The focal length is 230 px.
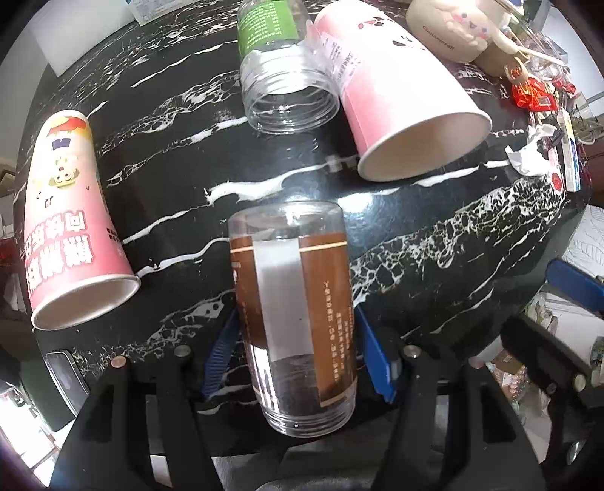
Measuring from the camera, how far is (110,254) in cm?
10.0

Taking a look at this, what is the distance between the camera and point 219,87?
15.1cm

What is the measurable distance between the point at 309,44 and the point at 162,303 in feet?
0.65

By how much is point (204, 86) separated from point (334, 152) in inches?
4.85

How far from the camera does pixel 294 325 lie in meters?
0.09

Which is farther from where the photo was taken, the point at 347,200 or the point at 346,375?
the point at 347,200

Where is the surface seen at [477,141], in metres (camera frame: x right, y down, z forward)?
(0.112, -0.062, 0.102)

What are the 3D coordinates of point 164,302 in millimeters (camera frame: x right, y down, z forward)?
(-97, 44, 144)

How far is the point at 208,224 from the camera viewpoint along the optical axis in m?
0.15

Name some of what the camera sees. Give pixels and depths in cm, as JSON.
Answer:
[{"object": "brown label", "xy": [330, 315], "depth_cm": 9.3}, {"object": "black marble table", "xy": [434, 242], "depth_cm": 15.8}]

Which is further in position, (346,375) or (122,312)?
(122,312)

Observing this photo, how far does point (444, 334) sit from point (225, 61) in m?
0.30

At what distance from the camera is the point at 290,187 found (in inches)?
5.98

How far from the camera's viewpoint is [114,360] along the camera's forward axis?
0.199 ft

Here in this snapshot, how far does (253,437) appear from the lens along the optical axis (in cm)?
14.5

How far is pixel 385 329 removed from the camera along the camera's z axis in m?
0.09

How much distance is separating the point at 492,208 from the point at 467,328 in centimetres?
11.5
